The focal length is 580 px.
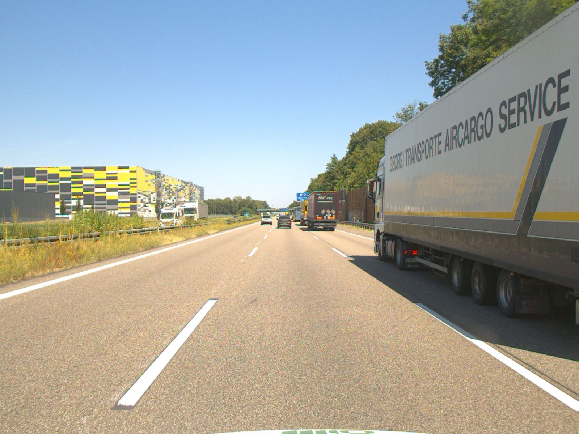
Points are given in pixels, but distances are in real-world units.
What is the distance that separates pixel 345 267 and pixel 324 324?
9.32m

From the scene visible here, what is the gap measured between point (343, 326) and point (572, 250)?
3.06 m

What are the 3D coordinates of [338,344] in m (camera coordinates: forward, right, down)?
(6.92, 0.58, 1.44)

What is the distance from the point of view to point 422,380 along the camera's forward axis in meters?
5.40

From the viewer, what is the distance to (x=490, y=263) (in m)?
10.8

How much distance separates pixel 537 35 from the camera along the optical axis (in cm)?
803

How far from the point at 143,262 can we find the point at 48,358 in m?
12.9

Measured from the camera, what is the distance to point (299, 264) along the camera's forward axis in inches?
720

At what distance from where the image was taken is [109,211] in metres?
27.7

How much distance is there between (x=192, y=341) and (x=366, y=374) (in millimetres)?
2357

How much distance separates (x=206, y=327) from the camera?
7.86m

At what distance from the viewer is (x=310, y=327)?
783 centimetres

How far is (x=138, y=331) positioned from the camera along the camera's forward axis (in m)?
7.59

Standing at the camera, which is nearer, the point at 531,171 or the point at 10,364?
the point at 10,364

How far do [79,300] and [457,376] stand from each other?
7.27 m

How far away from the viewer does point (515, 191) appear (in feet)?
28.6

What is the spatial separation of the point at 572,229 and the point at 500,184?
93.5 inches

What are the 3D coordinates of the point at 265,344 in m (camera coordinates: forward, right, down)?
(6.98, -0.29, 1.45)

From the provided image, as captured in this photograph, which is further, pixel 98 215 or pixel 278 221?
pixel 278 221

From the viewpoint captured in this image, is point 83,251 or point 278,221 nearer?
point 83,251

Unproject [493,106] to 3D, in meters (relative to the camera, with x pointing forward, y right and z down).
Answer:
(9.54, 3.35, -1.73)

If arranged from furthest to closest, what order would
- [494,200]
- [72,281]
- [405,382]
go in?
[72,281] → [494,200] → [405,382]

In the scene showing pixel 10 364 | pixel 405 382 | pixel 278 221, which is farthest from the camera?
pixel 278 221
